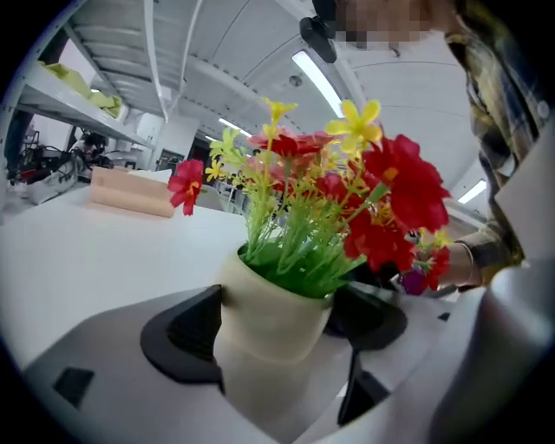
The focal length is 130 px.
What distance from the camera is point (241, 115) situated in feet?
10.701

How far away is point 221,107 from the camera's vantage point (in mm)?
2953

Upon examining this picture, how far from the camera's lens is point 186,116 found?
141.91 inches

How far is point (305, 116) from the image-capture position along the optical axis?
2.525m

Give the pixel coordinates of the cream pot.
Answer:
(264,299)

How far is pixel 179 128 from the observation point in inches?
142.96
